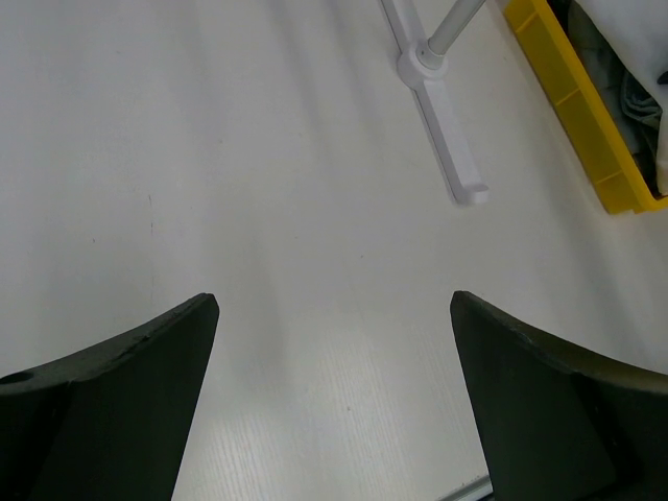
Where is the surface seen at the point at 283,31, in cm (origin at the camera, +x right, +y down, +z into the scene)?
(-5.8, -24.4, 45.4)

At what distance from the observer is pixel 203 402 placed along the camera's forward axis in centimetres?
32.0

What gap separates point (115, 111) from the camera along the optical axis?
362mm

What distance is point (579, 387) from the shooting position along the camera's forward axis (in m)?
0.072

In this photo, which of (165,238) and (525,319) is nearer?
(165,238)

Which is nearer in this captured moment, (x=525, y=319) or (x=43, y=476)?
(x=43, y=476)

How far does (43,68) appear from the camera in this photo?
13.88 inches

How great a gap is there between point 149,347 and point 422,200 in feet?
1.272

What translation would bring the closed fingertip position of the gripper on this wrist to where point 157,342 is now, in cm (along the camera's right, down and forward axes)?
(-4.2, 0.5, -4.8)

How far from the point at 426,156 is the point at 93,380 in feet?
1.457

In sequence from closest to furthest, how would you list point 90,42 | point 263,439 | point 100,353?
point 100,353
point 263,439
point 90,42

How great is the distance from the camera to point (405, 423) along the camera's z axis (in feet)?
1.216

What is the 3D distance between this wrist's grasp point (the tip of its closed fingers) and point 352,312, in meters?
0.238

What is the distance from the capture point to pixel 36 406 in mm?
61

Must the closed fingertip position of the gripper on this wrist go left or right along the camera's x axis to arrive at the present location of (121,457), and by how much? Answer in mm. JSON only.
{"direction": "left", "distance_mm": 43}

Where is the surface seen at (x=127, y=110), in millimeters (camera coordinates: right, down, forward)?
(-187, -127, 367)

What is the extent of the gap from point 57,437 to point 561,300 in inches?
20.52

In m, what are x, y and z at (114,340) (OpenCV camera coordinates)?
(-0.054, 0.022, 0.099)

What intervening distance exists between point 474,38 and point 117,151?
19.23 inches

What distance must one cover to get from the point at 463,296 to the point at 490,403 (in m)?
0.038

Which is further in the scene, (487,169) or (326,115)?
(487,169)

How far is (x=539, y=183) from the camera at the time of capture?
52.6cm

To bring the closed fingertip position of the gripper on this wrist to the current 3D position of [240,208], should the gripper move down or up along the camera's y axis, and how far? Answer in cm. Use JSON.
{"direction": "up", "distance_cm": 5.7}

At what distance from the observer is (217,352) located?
33.4 centimetres

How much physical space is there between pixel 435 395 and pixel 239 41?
412 mm

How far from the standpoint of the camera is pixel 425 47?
47.1 cm

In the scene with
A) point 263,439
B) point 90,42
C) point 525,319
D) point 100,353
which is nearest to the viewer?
point 100,353
